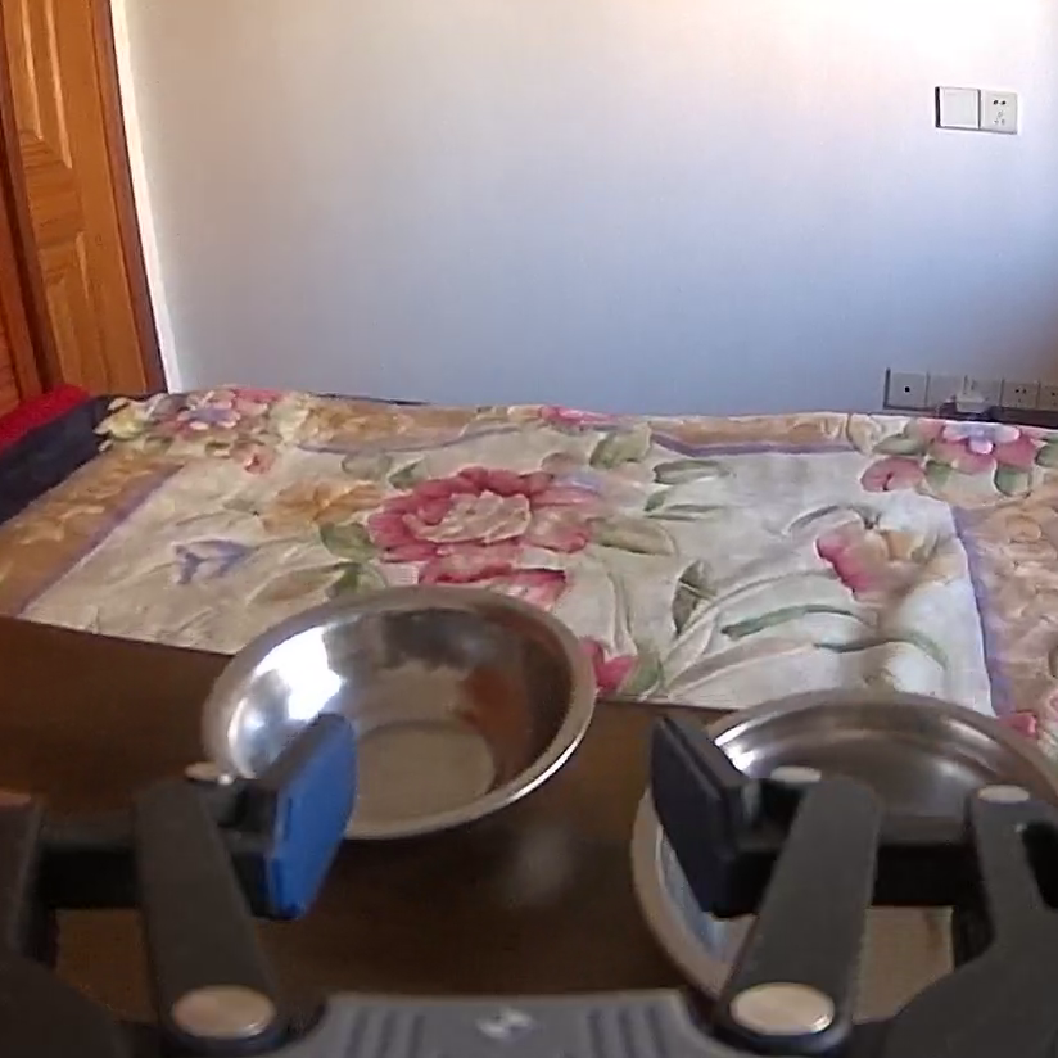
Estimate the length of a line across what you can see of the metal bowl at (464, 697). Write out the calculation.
Physical size: about 12.8 cm
Edge pixels: (207, 750), (591, 677)
Size in pixels = sqrt((591 - 207)^2 + (750 - 677)^2) = 391 px
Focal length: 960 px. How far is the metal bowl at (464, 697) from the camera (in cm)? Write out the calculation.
Distance = focal length * physical size / size in pixels = 960 * 12.8 / 391 = 31.4 cm
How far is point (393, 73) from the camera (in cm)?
192.0
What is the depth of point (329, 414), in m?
1.432
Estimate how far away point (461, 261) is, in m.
2.066
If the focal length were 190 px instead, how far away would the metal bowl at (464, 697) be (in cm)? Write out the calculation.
Distance = focal length * physical size / size in pixels = 190 * 12.8 / 391 = 6.2 cm
